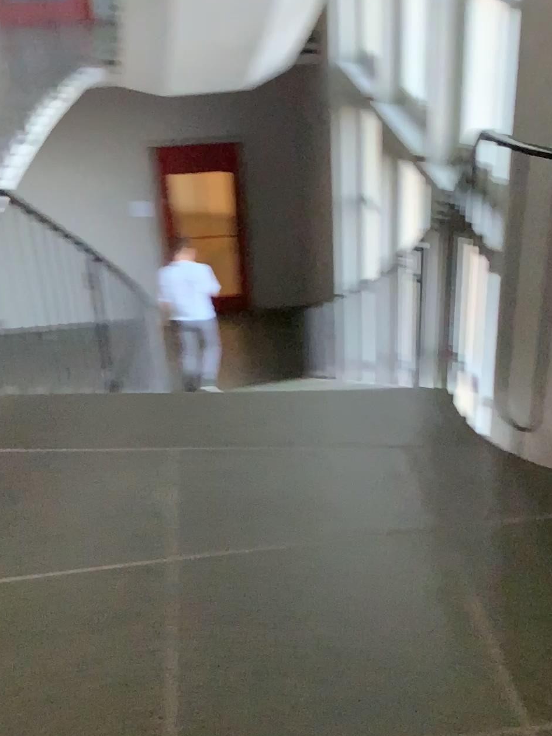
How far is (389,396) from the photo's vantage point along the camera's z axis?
10.2 feet

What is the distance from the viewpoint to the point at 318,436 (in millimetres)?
2922

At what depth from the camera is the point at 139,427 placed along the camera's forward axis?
3.02 m

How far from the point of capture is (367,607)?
2.22 m

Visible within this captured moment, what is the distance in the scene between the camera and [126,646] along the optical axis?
2.15 meters

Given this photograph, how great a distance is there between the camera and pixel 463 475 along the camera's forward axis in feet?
8.85

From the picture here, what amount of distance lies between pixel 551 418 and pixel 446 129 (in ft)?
7.77

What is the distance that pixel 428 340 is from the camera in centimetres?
470

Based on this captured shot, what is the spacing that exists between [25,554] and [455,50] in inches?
139

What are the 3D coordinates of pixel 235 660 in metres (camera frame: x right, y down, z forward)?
(-0.09, 0.66, 2.09)

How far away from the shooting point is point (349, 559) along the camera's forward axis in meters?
2.39

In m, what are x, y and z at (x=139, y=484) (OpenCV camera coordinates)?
(-0.40, 0.34, 2.75)

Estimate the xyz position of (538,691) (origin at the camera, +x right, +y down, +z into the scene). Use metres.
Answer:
(0.56, 0.69, 1.95)

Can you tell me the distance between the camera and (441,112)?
499cm

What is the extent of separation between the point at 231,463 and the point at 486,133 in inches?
96.5
